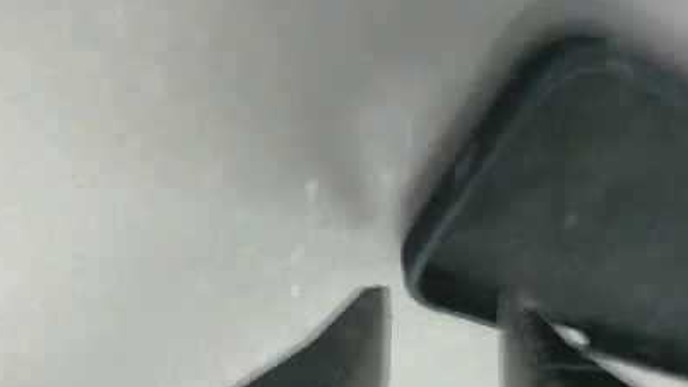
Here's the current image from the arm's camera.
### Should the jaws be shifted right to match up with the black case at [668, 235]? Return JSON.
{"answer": true}

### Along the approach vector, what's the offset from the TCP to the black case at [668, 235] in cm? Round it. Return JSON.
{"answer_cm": 3}

